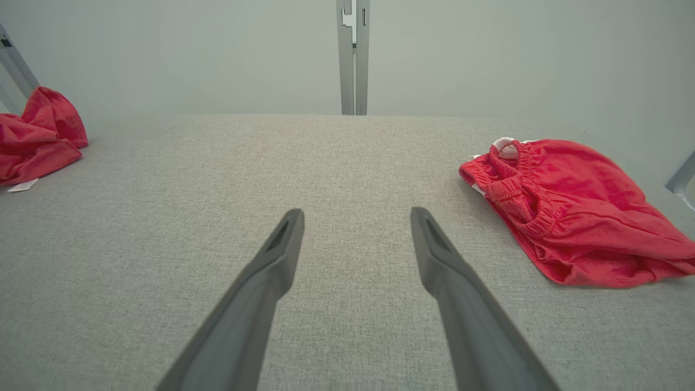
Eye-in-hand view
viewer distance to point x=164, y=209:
0.285 meters
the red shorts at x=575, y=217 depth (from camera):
0.216 meters
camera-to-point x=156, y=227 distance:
0.265 meters
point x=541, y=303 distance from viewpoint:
0.203 meters
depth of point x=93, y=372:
0.182 meters
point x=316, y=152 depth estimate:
0.362 meters
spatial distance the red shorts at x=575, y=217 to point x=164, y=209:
0.392 meters
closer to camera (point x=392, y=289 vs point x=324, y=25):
point x=392, y=289
